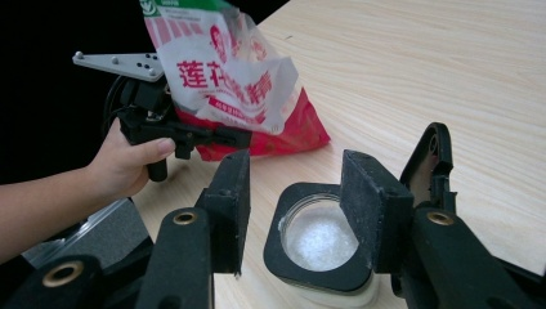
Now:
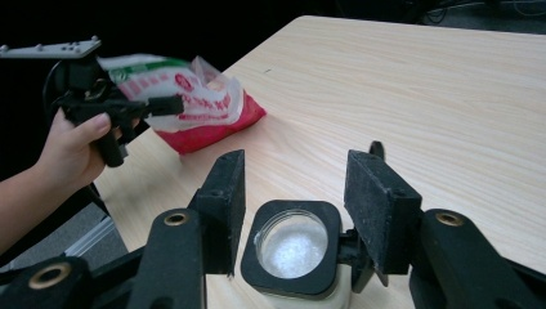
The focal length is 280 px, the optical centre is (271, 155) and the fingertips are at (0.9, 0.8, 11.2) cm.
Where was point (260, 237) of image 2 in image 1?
[285, 223]
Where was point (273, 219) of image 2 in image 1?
[299, 203]
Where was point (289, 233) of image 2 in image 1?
[315, 218]
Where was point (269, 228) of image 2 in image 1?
[294, 213]
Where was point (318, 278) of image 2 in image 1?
[350, 273]
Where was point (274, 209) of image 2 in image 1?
[301, 192]
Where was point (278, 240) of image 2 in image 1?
[304, 225]
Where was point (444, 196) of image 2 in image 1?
[490, 182]
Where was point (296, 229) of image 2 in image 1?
[324, 214]
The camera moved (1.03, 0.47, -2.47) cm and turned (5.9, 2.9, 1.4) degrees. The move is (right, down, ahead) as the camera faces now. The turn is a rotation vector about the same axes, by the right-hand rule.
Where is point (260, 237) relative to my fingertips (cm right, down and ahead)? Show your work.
Match in image 1: (285, 223)
Lens distortion: small
With the camera's turn undone = (285, 223) rotated by (-5.9, -2.9, -1.4) degrees = (273, 254)
Disparity in y = 254 − 237 = 17 px
Pixels from centre = 254 − 155 = 99 px
Depth = (focal length × move down − pixels from centre × move ahead) ÷ disparity = (280 × 0.47 − 99 × (-2.47)) ÷ 17 = (131.6 − (-244.53)) ÷ 17 = 376.13 ÷ 17 = 22.1 cm
Right of the camera = (x − centre x) × depth ÷ focal length = (260 − 271) × 22.1 ÷ 280 = -0.9 cm
Down from the camera = (y − centre y) × depth ÷ focal length = (237 − 155) × 22.1 ÷ 280 = 6.5 cm
Offset = (right, down, depth) − fingertips = (-0.9, 6.5, 22.1) − (0.9, 0.8, 11.2) = (-1.8, 5.7, 10.9) cm
Would the fingertips close on that exact spot? no
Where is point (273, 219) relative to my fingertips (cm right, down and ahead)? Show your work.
Match in image 1: (299, 203)
Lens distortion: small
With the camera's turn undone = (299, 203) rotated by (-5.9, -2.9, -1.4) degrees = (287, 233)
Disparity in x = 287 − 273 = 14 px
Pixels from centre = 287 − 271 = 16 px
Depth = (focal length × move right − pixels from centre × move ahead) ÷ disparity = (280 × 1.03 − 16 × (-2.47)) ÷ 14 = (288.4 − (-39.52)) ÷ 14 = 327.92 ÷ 14 = 23.4 cm
Right of the camera = (x − centre x) × depth ÷ focal length = (273 − 271) × 23.4 ÷ 280 = 0.2 cm
Down from the camera = (y − centre y) × depth ÷ focal length = (219 − 155) × 23.4 ÷ 280 = 5.3 cm
Offset = (right, down, depth) − fingertips = (0.2, 5.3, 23.4) − (0.9, 0.8, 11.2) = (-0.7, 4.5, 12.2) cm
Would the fingertips close on that exact spot? no
